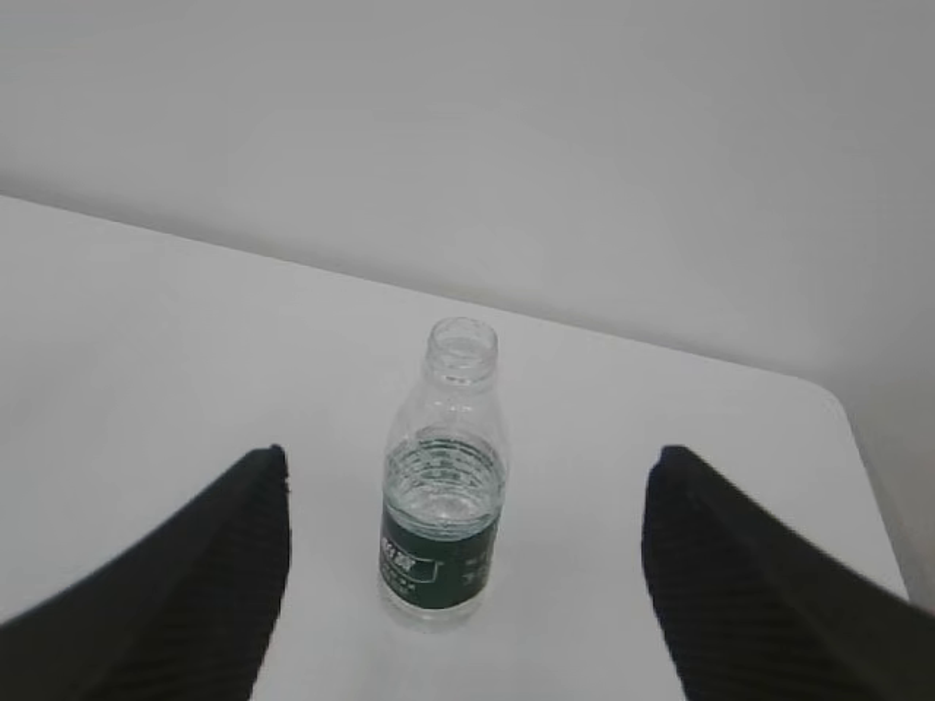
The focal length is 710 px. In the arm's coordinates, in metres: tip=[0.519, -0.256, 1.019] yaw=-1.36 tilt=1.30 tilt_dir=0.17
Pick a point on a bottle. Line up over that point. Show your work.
Bottle: pixel (446, 446)
Where the gripper would land: below the picture
Offset right in the picture ≈ 0.017 m
Offset up in the picture ≈ 0.131 m
Picture right, in the arm's axes = (cos(yaw), sin(yaw)) = (cos(-1.36), sin(-1.36)) = (0.209, -0.978)
Picture up, in the arm's axes = (-sin(yaw), cos(yaw)) = (0.978, 0.209)
Move = offset right · picture right + offset up · picture up = 0.017 · (0.209, -0.978) + 0.131 · (0.978, 0.209) = (0.132, 0.011) m
Target = tip + move = (0.519, -0.256) + (0.132, 0.011) = (0.651, -0.245) m
Distance to move = √(0.132² + 0.011²) = 0.132 m
Already lined up (within 0.02 m)? 0.132 ≥ 0.02, so no
